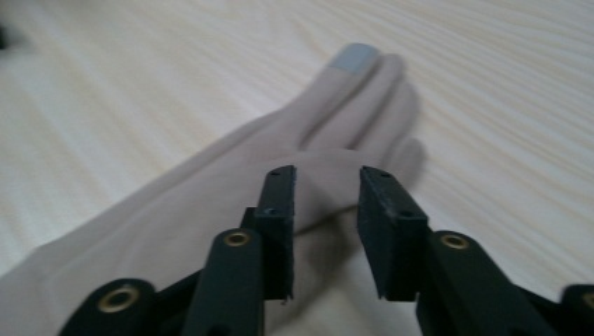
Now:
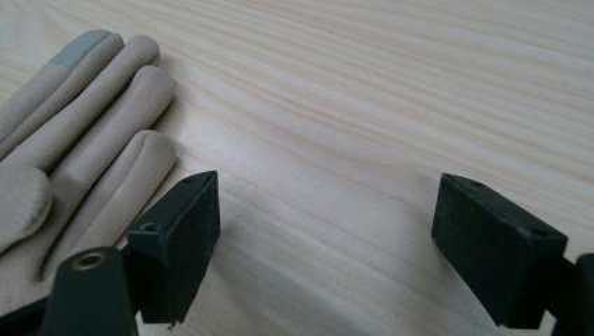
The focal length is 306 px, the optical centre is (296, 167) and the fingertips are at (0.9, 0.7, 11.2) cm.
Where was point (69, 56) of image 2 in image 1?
[348, 64]
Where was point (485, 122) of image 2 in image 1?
out of view
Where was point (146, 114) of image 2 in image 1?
[406, 121]
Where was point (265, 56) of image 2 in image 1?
[483, 84]
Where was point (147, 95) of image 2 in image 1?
[407, 107]
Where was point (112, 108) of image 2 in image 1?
[381, 112]
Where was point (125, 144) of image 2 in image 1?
[393, 143]
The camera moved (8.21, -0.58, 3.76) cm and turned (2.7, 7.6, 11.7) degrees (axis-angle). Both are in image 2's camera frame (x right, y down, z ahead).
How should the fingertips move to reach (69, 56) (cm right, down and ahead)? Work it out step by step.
In image 1: (348, 64)
Lens distortion: small
Without the rotation = (348, 64) rotated by (-2.7, -7.6, -11.7) degrees = (287, 77)
Disparity in x = 287 - 69 = 218 px
Pixels from centre = 287 - 296 = -9 px
Depth = (focal length * move right - pixels from centre * move ahead) / disparity = (306 * 8.21 - (-9) * 3.76) / 218 = (2512.26 - (-33.84)) / 218 = 2546.1 / 218 = 11.7 cm
Right of the camera = (x - centre x) * depth / focal length = (69 - 296) * 11.7 / 306 = -8.7 cm
Down from the camera = (y - centre y) * depth / focal length = (56 - 167) * 11.7 / 306 = -4.2 cm
Offset = (right, down, depth) - fingertips = (-8.7, -4.2, 11.7) - (0.9, 0.7, 11.2) = (-9.6, -4.9, 0.5) cm
Would closing now pinch that exact spot? no
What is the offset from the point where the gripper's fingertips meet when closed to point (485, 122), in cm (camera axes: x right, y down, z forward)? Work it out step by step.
In image 1: out of view, so can't triangulate
Depth by eye ~ 12.9 cm
Right of the camera = (x - centre x) * depth / focal length = (485 - 296) * 12.9 / 306 = 8.0 cm
Down from the camera = (y - centre y) * depth / focal length = (122 - 167) * 12.9 / 306 = -1.9 cm
Offset = (right, down, depth) - fingertips = (8.0, -1.9, 12.9) - (0.9, 0.7, 11.2) = (7.1, -2.6, 1.7) cm
Would closing now pinch that exact spot? no
